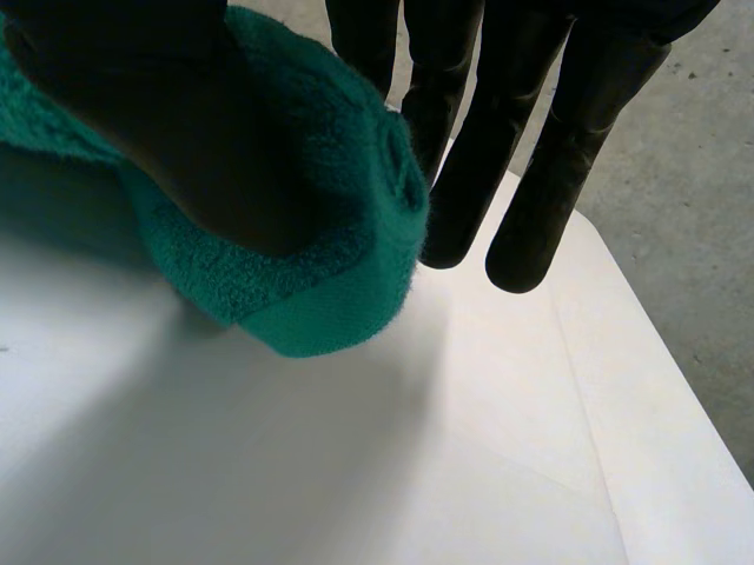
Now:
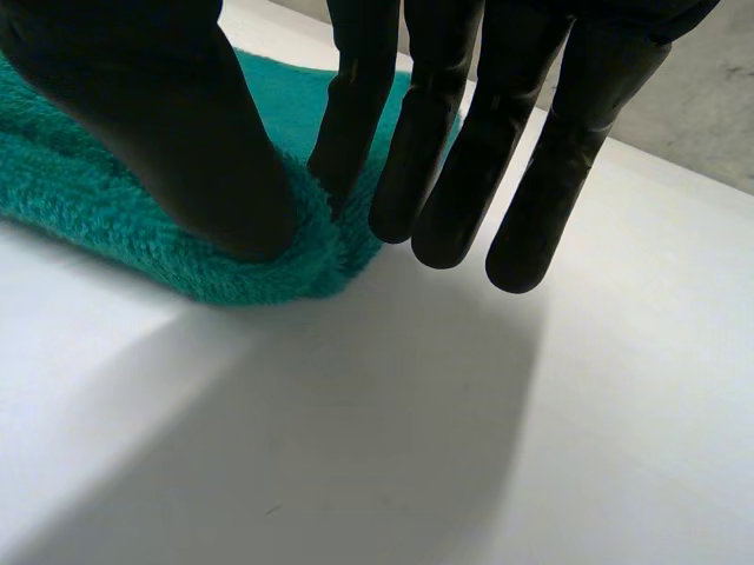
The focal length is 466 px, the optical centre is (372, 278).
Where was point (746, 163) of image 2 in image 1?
hidden
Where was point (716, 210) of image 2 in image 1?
hidden
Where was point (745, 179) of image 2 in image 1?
hidden
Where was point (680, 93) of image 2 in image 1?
hidden
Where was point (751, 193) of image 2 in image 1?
hidden
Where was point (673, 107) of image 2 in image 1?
hidden
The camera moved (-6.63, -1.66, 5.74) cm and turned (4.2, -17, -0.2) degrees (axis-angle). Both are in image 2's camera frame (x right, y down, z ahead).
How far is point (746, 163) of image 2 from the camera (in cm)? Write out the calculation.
Same point in image 1: hidden, so can't triangulate
Estimated depth ≈ 52.6 cm
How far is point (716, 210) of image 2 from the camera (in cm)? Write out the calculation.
Same point in image 1: hidden, so can't triangulate
Estimated depth ≈ 45.1 cm
